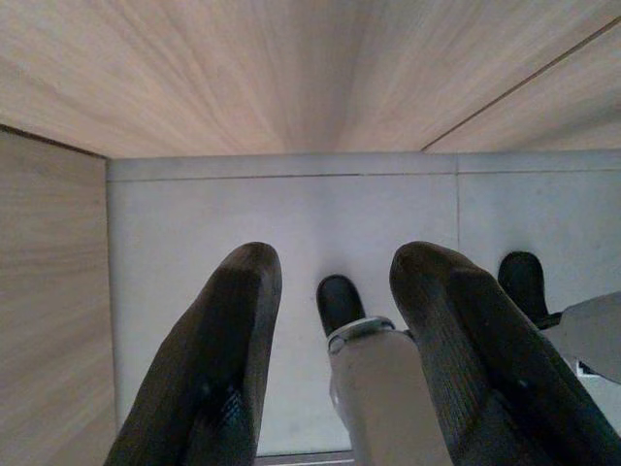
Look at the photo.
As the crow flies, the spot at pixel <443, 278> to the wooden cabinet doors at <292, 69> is 9.1 inches.
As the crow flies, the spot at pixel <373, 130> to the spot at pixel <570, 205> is 16.3 inches.
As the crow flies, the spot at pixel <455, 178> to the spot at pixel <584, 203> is 8.7 inches.
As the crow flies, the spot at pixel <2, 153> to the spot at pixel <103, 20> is 12.1 inches.
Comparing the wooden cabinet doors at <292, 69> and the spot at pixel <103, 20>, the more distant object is the wooden cabinet doors at <292, 69>.
